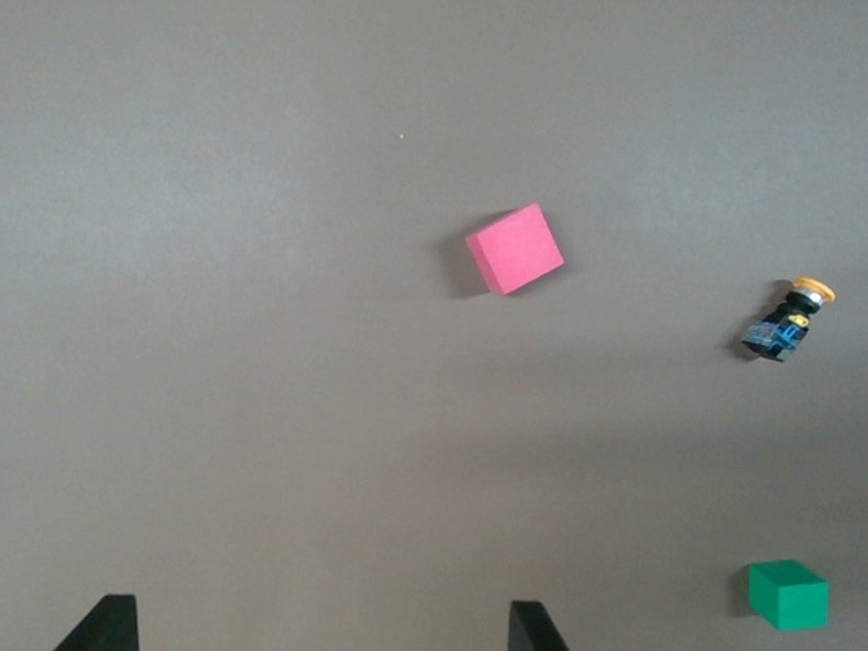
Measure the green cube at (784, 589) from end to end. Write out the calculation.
Physical span ≈ 7.2 cm
Edges: (784, 560), (784, 630)
Apparent span = 630 − 560 = 70 px
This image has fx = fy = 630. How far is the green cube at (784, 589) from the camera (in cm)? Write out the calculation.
Distance = focal length × physical span ÷ apparent span = 630 × 7.2 ÷ 70 = 64.8 cm
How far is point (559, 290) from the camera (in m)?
0.62
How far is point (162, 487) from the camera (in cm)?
66.1
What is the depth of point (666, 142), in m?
0.59
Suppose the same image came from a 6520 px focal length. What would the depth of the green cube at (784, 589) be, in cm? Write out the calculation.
Distance = focal length × physical span ÷ apparent span = 6520 × 7.2 ÷ 70 = 670.6 cm
